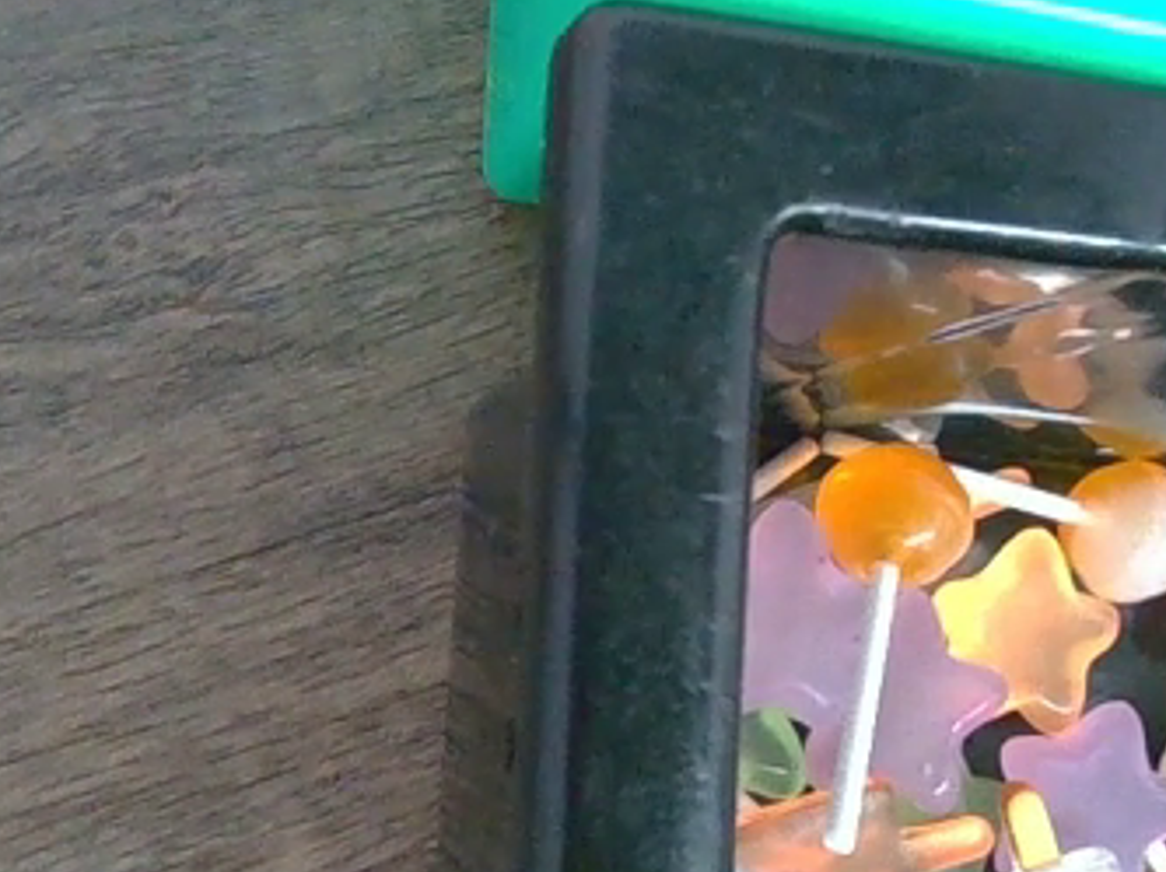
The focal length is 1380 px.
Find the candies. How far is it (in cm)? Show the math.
Position in the image: (1080, 737)
Endpoints: (1056, 827), (1147, 746)
Apparent span = √((1147 − 1056)² + (827 − 746)²) = 122 px
Real span ≈ 1.3 cm
Distance from the camera = focal length × real span ÷ apparent span = 1380 × 1.3 ÷ 122 = 14.7 cm
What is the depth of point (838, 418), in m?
0.133
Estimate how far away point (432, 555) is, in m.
0.138
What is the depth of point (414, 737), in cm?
13.7
